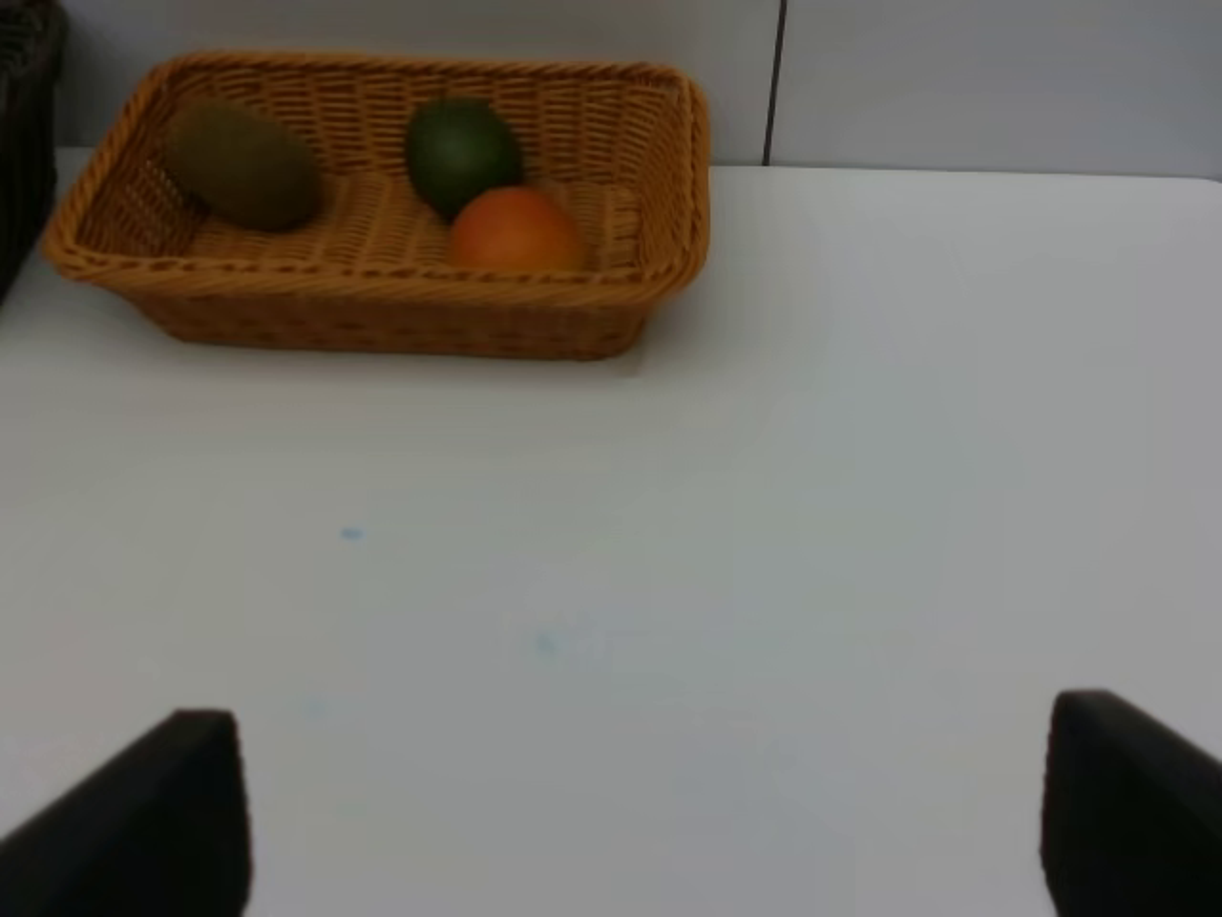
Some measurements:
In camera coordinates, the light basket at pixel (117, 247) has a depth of fifty-five centimetres.
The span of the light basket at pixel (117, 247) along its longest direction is thirty centimetres.
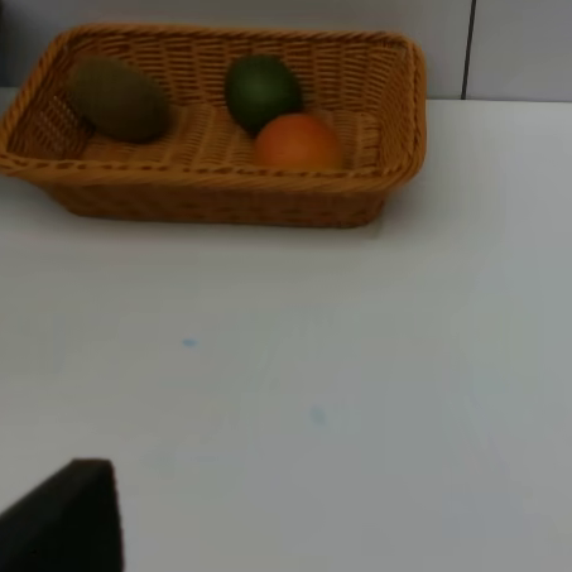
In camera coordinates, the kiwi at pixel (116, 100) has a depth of fifty-eight centimetres.
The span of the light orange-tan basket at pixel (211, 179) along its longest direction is thirty centimetres.
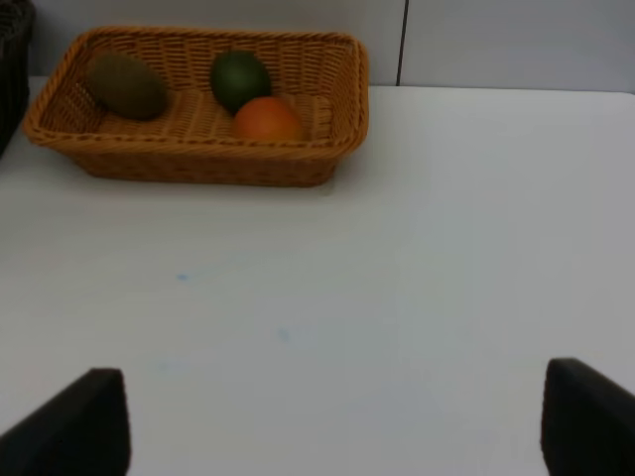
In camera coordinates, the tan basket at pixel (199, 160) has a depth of fifty-two centimetres.
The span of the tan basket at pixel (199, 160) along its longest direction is thirty centimetres.
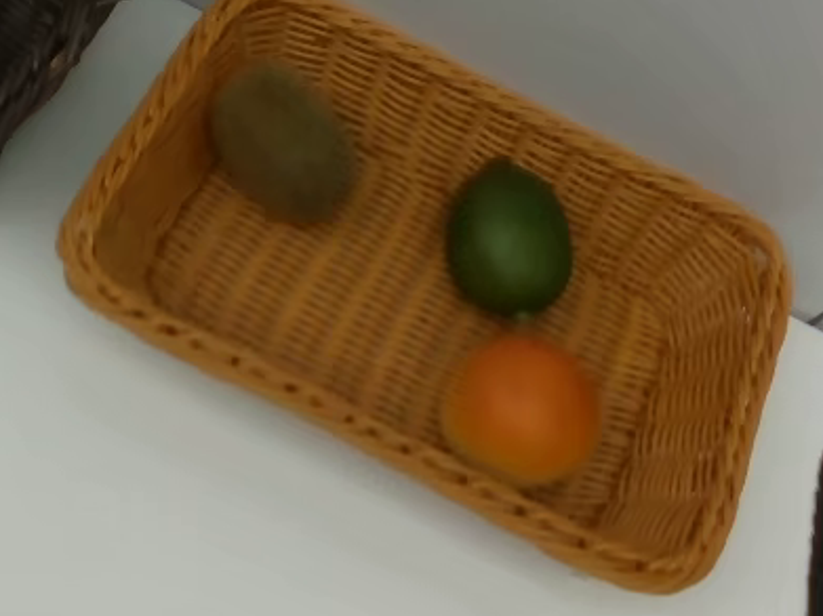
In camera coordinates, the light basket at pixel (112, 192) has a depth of fifty-three centimetres.
